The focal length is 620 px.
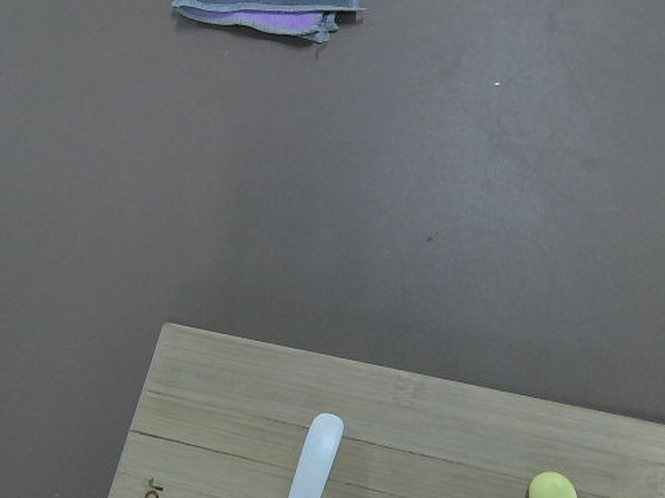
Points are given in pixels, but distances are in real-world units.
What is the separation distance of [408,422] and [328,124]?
0.667 feet

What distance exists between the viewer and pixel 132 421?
0.332 meters

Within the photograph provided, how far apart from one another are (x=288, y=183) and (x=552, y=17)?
0.219 meters

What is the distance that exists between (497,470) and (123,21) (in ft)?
1.311

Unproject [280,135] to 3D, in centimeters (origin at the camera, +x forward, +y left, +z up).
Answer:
(41.7, 3.5, 7.7)

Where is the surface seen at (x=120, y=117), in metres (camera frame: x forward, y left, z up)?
(0.428, 0.148, 0.092)

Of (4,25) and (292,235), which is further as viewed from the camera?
(4,25)

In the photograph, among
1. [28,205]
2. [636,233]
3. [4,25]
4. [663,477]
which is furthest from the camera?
[4,25]

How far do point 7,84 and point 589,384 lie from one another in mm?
439

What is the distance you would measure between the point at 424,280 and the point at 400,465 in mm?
111

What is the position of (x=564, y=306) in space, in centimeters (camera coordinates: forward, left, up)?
(36.3, -13.4, -3.4)

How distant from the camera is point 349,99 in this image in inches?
16.73

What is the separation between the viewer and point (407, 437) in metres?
0.322

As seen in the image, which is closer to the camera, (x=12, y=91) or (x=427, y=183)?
(x=427, y=183)

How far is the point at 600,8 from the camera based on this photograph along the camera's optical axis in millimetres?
442

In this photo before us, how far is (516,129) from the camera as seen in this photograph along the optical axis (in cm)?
41.0

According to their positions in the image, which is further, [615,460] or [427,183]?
[427,183]

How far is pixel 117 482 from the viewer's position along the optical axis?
319mm

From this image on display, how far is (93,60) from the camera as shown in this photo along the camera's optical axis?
44.8 centimetres

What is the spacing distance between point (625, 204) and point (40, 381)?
370 mm

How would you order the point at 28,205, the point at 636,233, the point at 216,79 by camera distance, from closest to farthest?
the point at 636,233, the point at 28,205, the point at 216,79

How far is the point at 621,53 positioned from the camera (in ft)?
1.403

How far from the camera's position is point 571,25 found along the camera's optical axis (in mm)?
438
